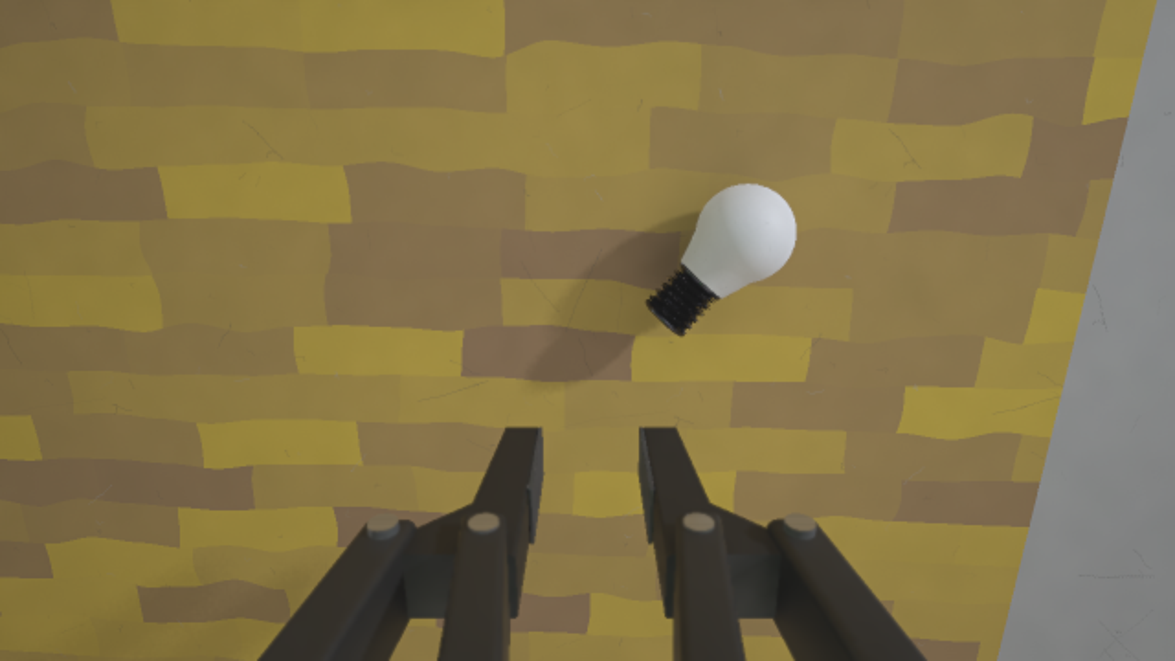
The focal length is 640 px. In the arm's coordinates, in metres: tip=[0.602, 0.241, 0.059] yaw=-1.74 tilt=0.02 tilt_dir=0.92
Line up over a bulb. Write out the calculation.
Bulb: pixel (726, 254)
Spot straight below the gripper: (593, 373)
Error right in the image ≈ 0.031 m
Error up in the image ≈ 0.038 m
Image right, in the arm's axes = (cos(yaw), sin(yaw)) = (cos(-1.74), sin(-1.74)) = (-0.168, -0.986)
Image up, in the arm's axes = (-sin(yaw), cos(yaw)) = (0.986, -0.168)
Move = error right × image right + error up × image up = 0.031 × (-0.168, -0.986) + 0.038 × (0.986, -0.168) = (0.032, -0.037) m
New position = tip + move = (0.602, 0.241) + (0.032, -0.037) = (0.634, 0.204) m
Distance to move = √(0.032² + (-0.037)²) = 0.049 m
Lined up before moving (within 0.02 m)? 0.049 ≥ 0.02, so no
